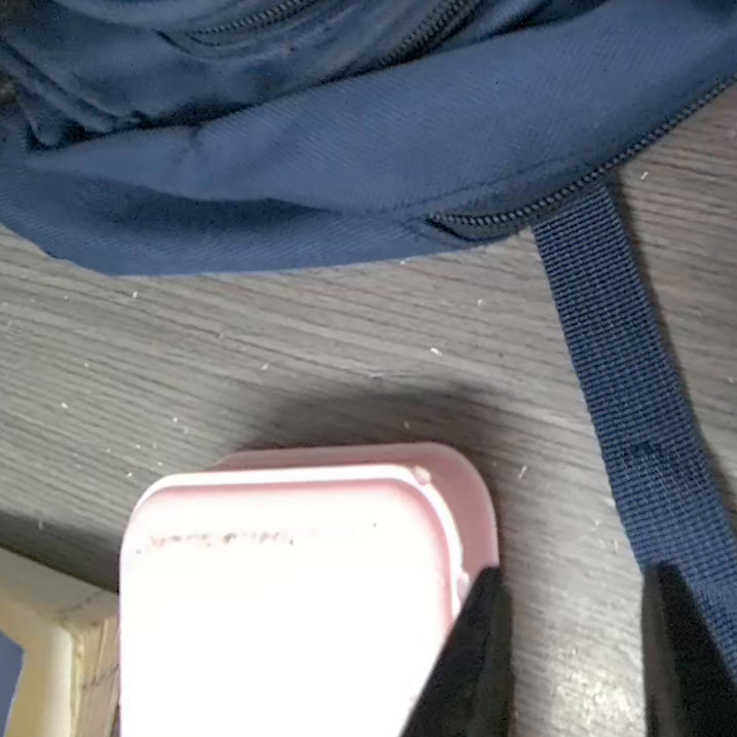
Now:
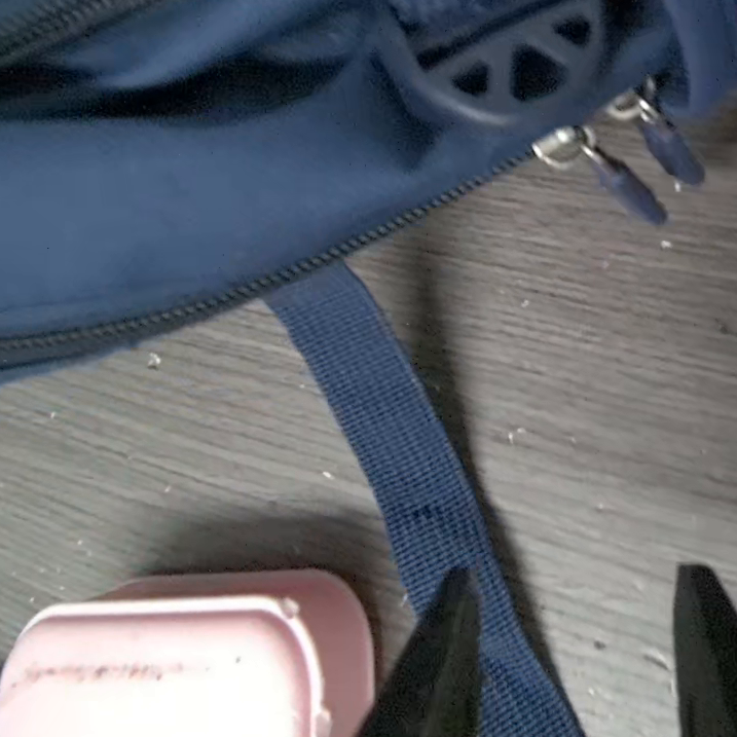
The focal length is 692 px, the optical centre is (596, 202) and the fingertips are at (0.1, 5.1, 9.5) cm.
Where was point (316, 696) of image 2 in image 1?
[455, 560]
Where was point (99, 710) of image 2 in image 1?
[232, 571]
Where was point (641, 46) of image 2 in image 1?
out of view
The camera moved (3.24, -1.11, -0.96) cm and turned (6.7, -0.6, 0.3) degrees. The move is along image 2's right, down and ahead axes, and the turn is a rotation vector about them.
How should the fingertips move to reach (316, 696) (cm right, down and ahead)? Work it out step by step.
In image 1: (455, 560)
Lens distortion: small
Without the rotation = (455, 560) rotated by (-6.7, 0.6, -0.3) degrees = (455, 670)
Disparity in x = 455 − 316 = 139 px
Pixels from centre = 455 − 596 = -141 px
Depth = (focal length × move right − pixels from centre × move ahead) ÷ disparity = (692 × 3.24 − (-141) × (-0.96)) ÷ 139 = (2242.08 − 135.36) ÷ 139 = 2106.72 ÷ 139 = 15.2 cm
Right of the camera ≈ -6.1 cm
Down from the camera ≈ 10.2 cm
Offset = (right, down, depth) − fingertips = (-6.1, 10.2, 15.2) − (0.1, 5.1, 9.5) = (-6.2, 5.1, 5.7) cm
Would closing now pinch that exact spot? no
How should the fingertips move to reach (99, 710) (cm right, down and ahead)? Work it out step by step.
In image 1: (232, 571)
Lens distortion: small
Without the rotation = (232, 571) rotated by (-6.7, 0.6, -0.3) degrees = (217, 682)
Disparity in x = 217 − 99 = 118 px
Pixels from centre = 217 − 596 = -379 px
Depth = (focal length × move right − pixels from centre × move ahead) ÷ disparity = (692 × 3.24 − (-379) × (-0.96)) ÷ 118 = (2242.08 − 363.84) ÷ 118 = 1878.24 ÷ 118 = 15.9 cm
Right of the camera ≈ -11.4 cm
Down from the camera ≈ 10.9 cm
Offset = (right, down, depth) − fingertips = (-11.4, 10.9, 15.9) − (0.1, 5.1, 9.5) = (-11.5, 5.8, 6.4) cm
Would closing now pinch that exact spot? no
